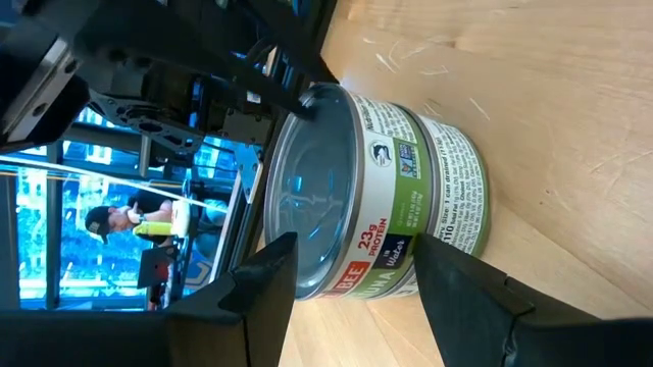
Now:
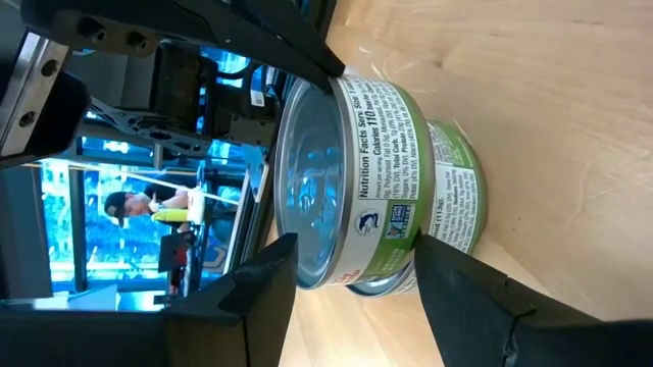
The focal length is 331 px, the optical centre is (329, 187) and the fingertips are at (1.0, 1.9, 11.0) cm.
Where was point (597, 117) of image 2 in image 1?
[635, 75]
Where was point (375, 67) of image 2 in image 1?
[381, 56]
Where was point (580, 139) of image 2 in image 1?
[616, 99]
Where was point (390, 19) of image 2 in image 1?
[396, 7]
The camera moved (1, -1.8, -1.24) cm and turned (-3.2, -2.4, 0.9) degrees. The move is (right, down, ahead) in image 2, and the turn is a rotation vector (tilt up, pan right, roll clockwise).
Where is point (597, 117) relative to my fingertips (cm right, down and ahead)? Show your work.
In image 1: (635, 75)
Lens distortion: small
Without the rotation = (635, 75) rotated by (3.2, 2.4, -0.9) degrees = (667, 44)
Parallax in y = 44 − 117 = -73 px
Pixels from centre = 44 − 187 = -143 px
Depth = (focal length × move down − pixels from centre × move ahead) ÷ parallax = (331 × (-1.8) − (-143) × (-1.24)) ÷ (-73) = (-595.8 − 177.32) ÷ (-73) = -773.12 ÷ (-73) = 10.6 cm
Right of the camera = (x − centre x) × depth ÷ focal length = (597 − 329) × 10.6 ÷ 331 = 8.6 cm
Down from the camera = (y − centre y) × depth ÷ focal length = (117 − 187) × 10.6 ÷ 331 = -2.2 cm
Offset = (right, down, depth) − fingertips = (8.6, -2.2, 10.6) − (1.0, 1.9, 11.0) = (7.6, -4.1, -0.4) cm
Between the fingers? no
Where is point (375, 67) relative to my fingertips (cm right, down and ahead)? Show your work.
In image 1: (381, 56)
Lens distortion: small
Without the rotation = (381, 56) rotated by (3.2, 2.4, -0.9) degrees = (394, 32)
Parallax in y = 32 − 67 = -35 px
Pixels from centre = 32 − 187 = -155 px
Depth = (focal length × move down − pixels from centre × move ahead) ÷ parallax = (331 × (-1.8) − (-155) × (-1.24)) ÷ (-35) = (-595.8 − 192.2) ÷ (-35) = -788 ÷ (-35) = 22.5 cm
Right of the camera = (x − centre x) × depth ÷ focal length = (375 − 329) × 22.5 ÷ 331 = 3.1 cm
Down from the camera = (y − centre y) × depth ÷ focal length = (67 − 187) × 22.5 ÷ 331 = -8.2 cm
Offset = (right, down, depth) − fingertips = (3.1, -8.2, 22.5) − (1.0, 1.9, 11.0) = (2.1, -10.1, 11.5) cm
Between the fingers? no
